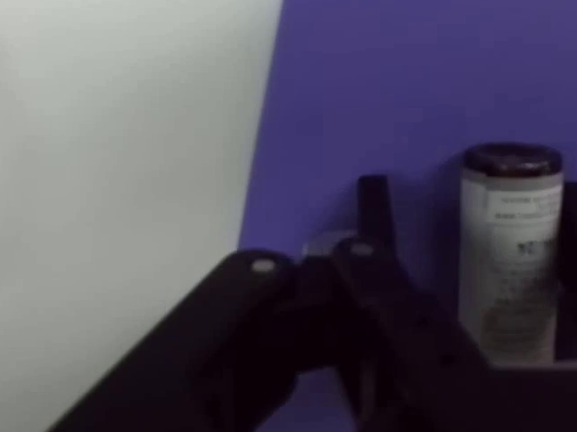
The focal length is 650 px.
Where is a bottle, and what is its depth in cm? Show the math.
Pixel: (511, 250)
Opposite edges: (459, 253), (556, 254)
Size in the image = √((556 - 459)² + (254 - 253)²) = 97 px
True size ≈ 2.3 cm
Distance = focal length · true size / size in the image = 650 · 2.3 / 97 = 15.4 cm
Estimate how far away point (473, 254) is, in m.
0.160
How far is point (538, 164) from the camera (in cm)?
15.4
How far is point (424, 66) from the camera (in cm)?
16.6
